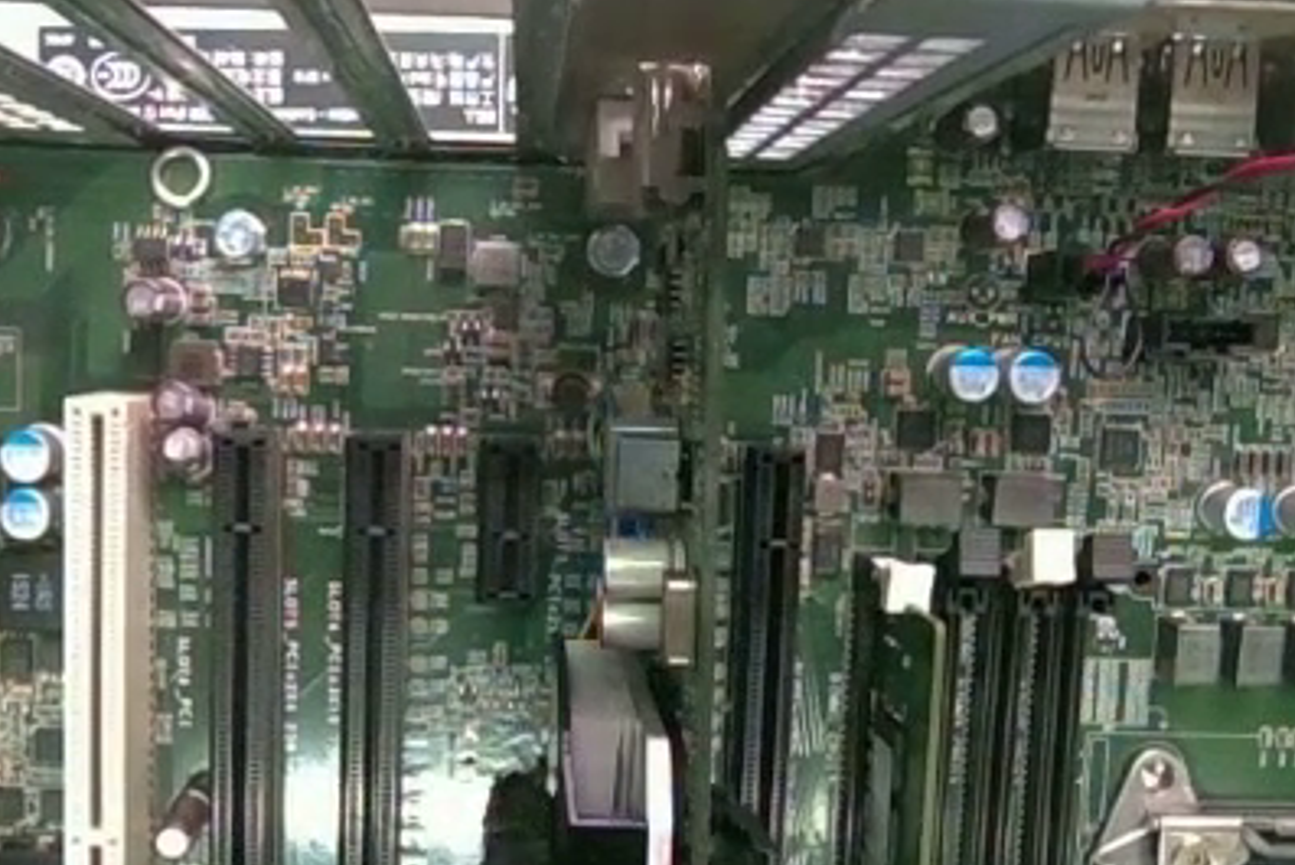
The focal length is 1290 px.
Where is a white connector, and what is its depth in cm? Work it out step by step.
Position in the image: (106, 425)
Edges: (63, 675), (151, 675)
Span in the image = 151 - 63 = 88 px
Real span ≈ 1.3 cm
Depth = focal length * real span / span in the image = 1290 * 1.3 / 88 = 19.1 cm
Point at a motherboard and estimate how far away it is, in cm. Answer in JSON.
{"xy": [1149, 605], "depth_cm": 20.9}
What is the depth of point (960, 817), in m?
0.21
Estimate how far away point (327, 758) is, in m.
0.21
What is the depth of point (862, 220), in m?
0.20
